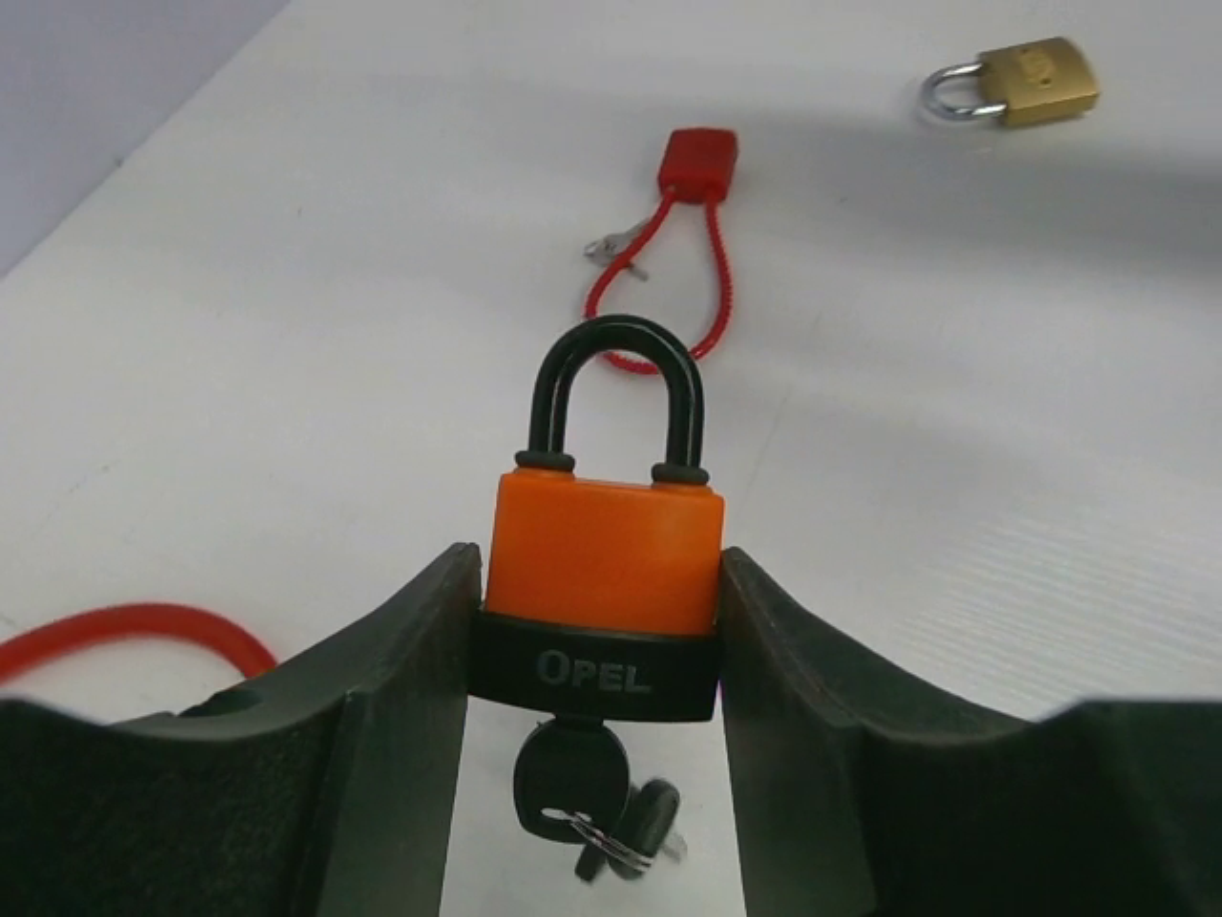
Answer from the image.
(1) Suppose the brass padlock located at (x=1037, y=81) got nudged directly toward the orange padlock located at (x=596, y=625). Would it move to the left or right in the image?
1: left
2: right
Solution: 1
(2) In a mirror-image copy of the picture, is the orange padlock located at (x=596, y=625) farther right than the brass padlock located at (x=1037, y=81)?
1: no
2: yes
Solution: 2
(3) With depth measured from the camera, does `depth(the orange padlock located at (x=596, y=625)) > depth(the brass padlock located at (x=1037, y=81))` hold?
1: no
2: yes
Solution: 1
